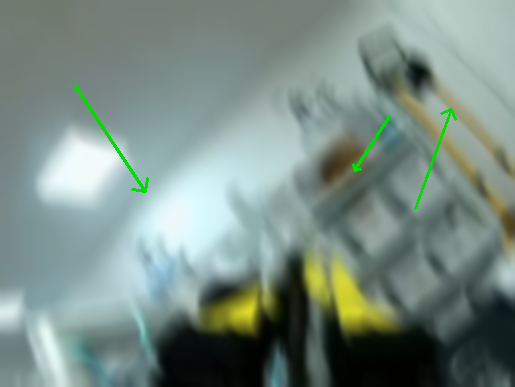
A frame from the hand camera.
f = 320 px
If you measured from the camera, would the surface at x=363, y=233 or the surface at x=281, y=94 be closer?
Closer: the surface at x=363, y=233
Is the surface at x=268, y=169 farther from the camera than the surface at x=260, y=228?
Yes.
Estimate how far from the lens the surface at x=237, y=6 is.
Its depth is about 1.89 metres.
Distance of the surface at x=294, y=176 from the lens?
Roughly 2.00 metres from the viewpoint.
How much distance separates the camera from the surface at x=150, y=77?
Looks like 1.99 metres.
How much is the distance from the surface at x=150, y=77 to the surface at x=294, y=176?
~1.17 metres
